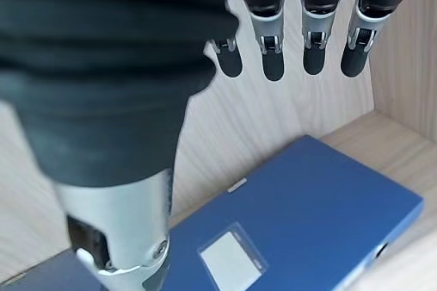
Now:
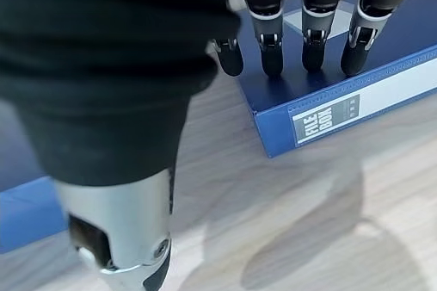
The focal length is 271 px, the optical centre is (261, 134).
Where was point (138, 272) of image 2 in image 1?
on the gripper
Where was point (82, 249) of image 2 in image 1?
on the gripper
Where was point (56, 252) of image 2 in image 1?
out of view
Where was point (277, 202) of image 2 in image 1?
out of view
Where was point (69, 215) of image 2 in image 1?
on the gripper
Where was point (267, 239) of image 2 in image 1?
out of view
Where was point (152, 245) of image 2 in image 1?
on the gripper
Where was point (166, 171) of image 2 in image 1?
on the gripper
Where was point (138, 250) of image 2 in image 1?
on the gripper
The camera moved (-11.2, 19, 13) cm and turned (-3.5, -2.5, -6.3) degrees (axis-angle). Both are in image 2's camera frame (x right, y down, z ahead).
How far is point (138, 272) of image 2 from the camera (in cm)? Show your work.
In image 1: it moves with the camera, so can't triangulate
Depth ≈ 7.7 cm
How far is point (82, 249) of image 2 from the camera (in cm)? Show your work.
In image 1: it moves with the camera, so can't triangulate
Depth ≈ 6.9 cm
